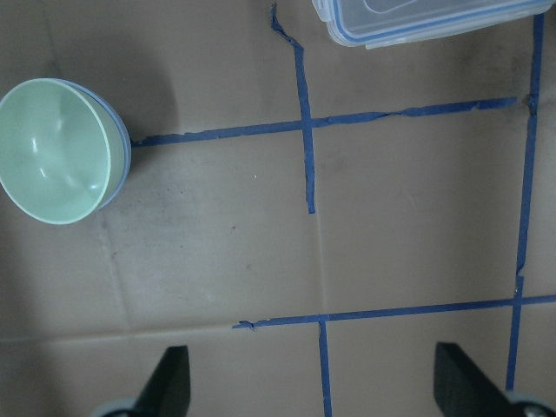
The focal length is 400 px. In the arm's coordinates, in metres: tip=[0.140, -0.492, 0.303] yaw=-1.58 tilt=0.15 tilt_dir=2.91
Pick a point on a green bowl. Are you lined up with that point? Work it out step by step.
Green bowl: pixel (62, 158)
Where the gripper would land: (300, 197)
Gap right in the picture ≈ -0.257 m
Gap up in the picture ≈ 0.049 m
Picture right, in the arm's axes = (cos(yaw), sin(yaw)) = (cos(-1.58), sin(-1.58)) = (-0.009, -1.000)
Picture up, in the arm's axes = (-sin(yaw), cos(yaw)) = (1.000, -0.009)
Move = gap right × picture right + gap up × picture up = -0.257 × (-0.009, -1.000) + 0.049 × (1.000, -0.009) = (0.051, 0.257) m
Target = tip + move = (0.140, -0.492) + (0.051, 0.257) = (0.191, -0.235) m
Length of the move = √(0.051² + 0.257²) = 0.262 m
Lined up (within 0.02 m)? 0.262 ≥ 0.02, so no
